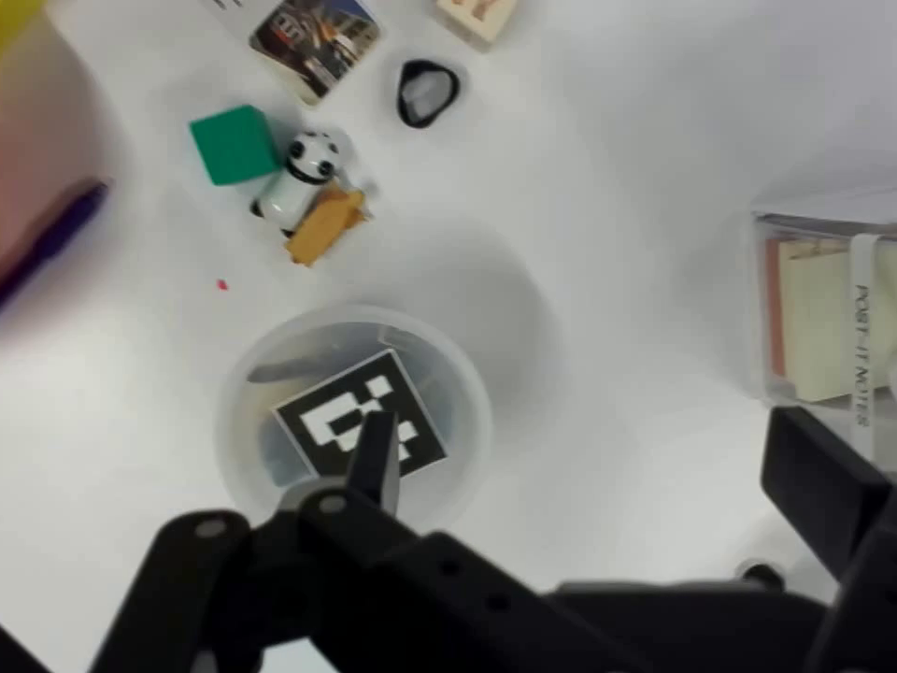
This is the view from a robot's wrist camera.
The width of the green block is 0.034 m.
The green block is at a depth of 0.315 m.
